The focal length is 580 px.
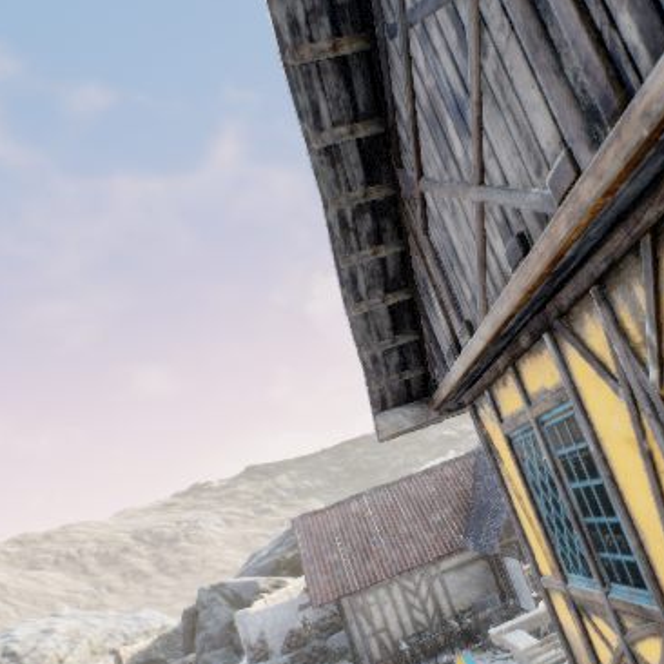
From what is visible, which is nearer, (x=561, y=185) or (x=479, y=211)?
(x=561, y=185)

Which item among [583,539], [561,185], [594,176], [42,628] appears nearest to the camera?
[594,176]

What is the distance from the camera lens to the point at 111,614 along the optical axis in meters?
44.3

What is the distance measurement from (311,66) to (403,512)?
62.1 feet

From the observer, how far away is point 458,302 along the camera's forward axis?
425 cm

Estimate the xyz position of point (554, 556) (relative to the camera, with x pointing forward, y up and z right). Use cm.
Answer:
(441, -187, 184)

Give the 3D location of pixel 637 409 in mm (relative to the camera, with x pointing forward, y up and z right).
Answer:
(2672, -385, 1530)

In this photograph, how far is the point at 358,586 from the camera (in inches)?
733

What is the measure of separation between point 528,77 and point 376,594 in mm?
18916

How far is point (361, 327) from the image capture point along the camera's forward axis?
18.1 ft

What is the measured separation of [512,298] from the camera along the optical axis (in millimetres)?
3104

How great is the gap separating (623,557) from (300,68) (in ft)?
13.0

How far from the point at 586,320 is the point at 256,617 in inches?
1002

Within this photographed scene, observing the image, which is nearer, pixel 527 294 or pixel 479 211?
pixel 527 294

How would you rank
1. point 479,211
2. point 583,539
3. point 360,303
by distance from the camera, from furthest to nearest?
point 360,303 > point 583,539 > point 479,211

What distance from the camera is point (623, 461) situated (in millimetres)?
2957

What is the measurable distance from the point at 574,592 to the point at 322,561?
56.2 ft

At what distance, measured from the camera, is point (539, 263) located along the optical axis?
267 cm

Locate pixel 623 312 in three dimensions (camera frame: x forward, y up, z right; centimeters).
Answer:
(261, 9, 139)

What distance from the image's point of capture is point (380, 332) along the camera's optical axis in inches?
220

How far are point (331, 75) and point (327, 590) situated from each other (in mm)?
17767

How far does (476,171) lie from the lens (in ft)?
10.4

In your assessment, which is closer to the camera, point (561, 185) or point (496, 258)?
point (561, 185)
